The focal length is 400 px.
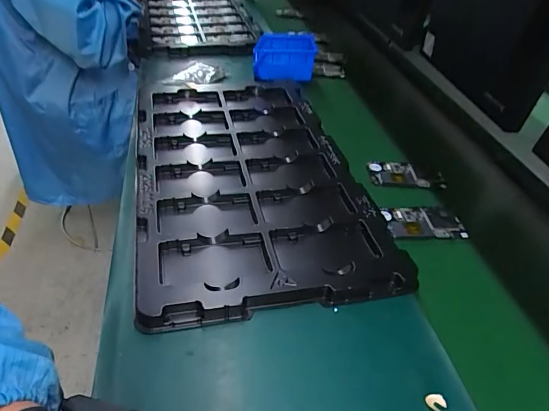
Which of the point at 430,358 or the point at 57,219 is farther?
the point at 57,219

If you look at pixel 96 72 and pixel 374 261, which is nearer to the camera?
pixel 374 261

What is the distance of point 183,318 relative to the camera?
1.419 feet

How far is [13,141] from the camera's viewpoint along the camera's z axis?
1127 millimetres

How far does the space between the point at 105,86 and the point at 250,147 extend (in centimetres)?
63.8

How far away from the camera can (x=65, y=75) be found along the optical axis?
993 mm

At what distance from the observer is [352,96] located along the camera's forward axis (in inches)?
31.04

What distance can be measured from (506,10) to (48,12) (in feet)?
3.016

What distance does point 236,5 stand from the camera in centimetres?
125.1

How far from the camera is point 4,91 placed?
3.424 ft

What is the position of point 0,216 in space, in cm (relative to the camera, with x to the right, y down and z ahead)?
(-106.2, 4.2, 151.4)

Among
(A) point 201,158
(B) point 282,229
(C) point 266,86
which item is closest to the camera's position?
(B) point 282,229

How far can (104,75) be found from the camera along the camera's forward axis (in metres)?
1.122

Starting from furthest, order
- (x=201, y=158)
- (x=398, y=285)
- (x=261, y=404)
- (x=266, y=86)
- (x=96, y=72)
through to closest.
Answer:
(x=96, y=72) > (x=266, y=86) > (x=201, y=158) > (x=398, y=285) > (x=261, y=404)

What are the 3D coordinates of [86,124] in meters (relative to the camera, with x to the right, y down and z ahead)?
(-0.526, -0.226, 1.109)

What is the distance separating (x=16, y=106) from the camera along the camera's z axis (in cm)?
105.5

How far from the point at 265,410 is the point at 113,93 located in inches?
39.48

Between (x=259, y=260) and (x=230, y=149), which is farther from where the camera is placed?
(x=230, y=149)

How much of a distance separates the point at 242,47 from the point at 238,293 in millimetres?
764

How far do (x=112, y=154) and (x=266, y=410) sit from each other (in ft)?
3.164

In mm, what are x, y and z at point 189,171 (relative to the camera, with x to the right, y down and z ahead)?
(-134, -53, 633)

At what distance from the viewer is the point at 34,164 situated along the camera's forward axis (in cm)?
116.8

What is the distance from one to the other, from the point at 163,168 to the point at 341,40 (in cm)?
72.0
